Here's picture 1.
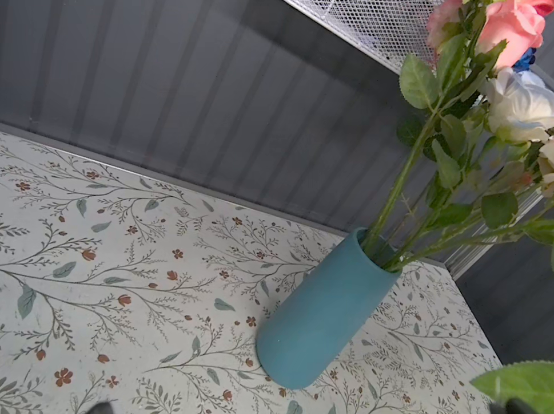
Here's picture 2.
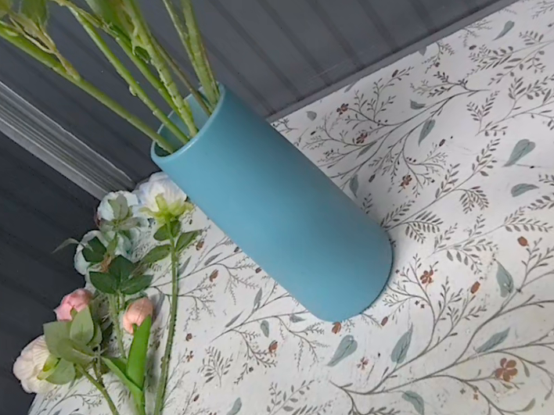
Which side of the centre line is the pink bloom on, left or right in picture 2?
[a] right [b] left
b
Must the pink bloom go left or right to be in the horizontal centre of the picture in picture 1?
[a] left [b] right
a
